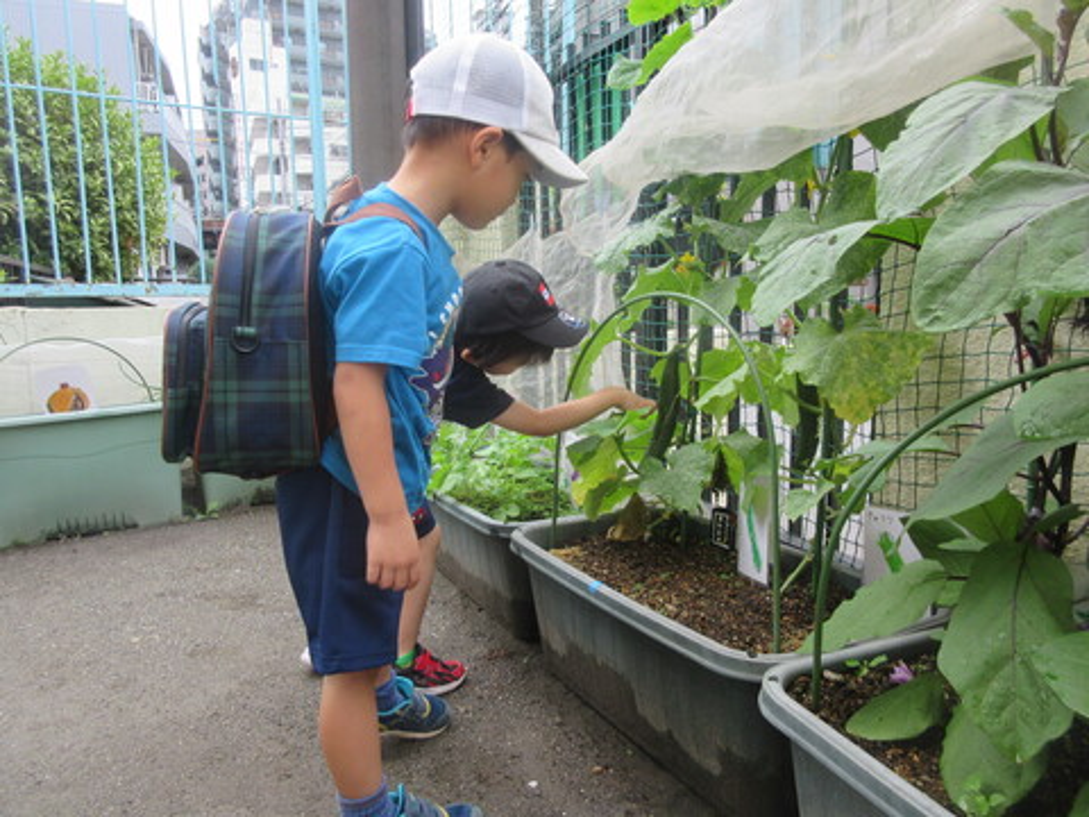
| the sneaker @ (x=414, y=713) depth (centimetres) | 157 |
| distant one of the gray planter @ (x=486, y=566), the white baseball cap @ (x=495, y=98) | gray planter |
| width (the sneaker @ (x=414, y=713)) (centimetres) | 8 |
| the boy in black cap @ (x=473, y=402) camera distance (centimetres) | 165 |
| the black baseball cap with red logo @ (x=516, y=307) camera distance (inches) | 63 |
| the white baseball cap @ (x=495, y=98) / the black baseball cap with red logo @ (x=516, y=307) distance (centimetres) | 39 |
